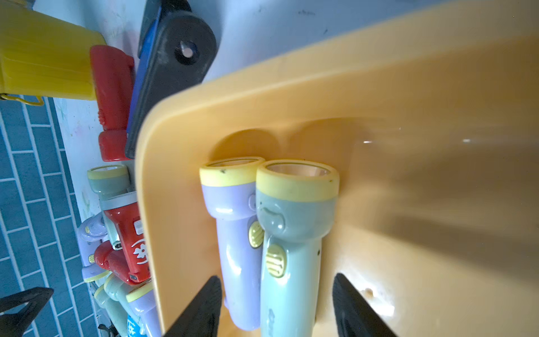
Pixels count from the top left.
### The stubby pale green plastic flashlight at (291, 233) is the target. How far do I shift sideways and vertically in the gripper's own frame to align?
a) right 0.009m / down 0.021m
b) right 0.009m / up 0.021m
b

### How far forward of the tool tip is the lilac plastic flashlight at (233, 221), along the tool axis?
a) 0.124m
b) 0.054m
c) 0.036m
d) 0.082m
c

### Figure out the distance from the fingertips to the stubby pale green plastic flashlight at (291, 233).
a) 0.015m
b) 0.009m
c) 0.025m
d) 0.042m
c

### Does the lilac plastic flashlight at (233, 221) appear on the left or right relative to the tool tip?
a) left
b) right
a

